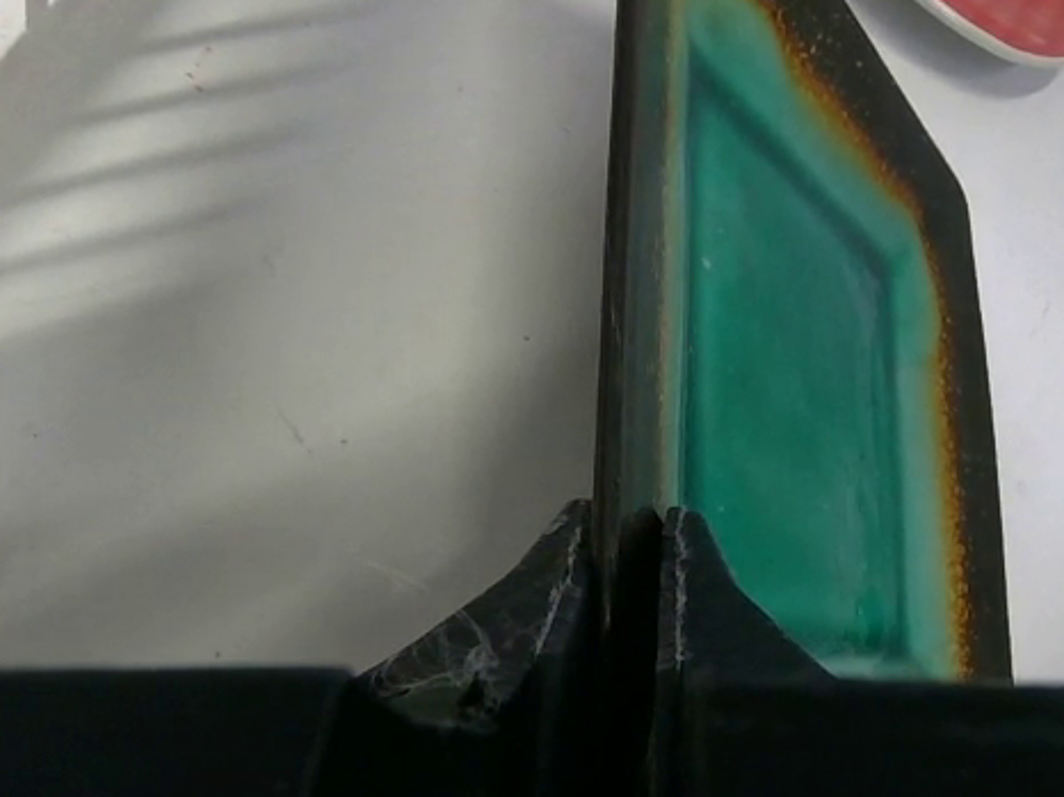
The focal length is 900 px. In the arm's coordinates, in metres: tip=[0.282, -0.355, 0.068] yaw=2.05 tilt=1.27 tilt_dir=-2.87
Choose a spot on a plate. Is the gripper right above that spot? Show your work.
Plate: pixel (813, 309)
Spot straight below the gripper: (486, 577)
Error right in the picture ≈ 0.070 m
Error up in the picture ≈ 0.071 m
Picture right, in the arm's axes = (cos(yaw), sin(yaw)) = (cos(2.05), sin(2.05)) = (-0.461, 0.887)
Picture up, in the arm's axes = (-sin(yaw), cos(yaw)) = (-0.887, -0.461)
Move = error right × picture right + error up × picture up = 0.070 × (-0.461, 0.887) + 0.071 × (-0.887, -0.461) = (-0.095, 0.029) m
New position = tip + move = (0.282, -0.355) + (-0.095, 0.029) = (0.187, -0.326) m
Distance to move = √((-0.095)² + 0.029²) = 0.099 m
Lined up (within 0.02 m)? 0.099 ≥ 0.02, so no
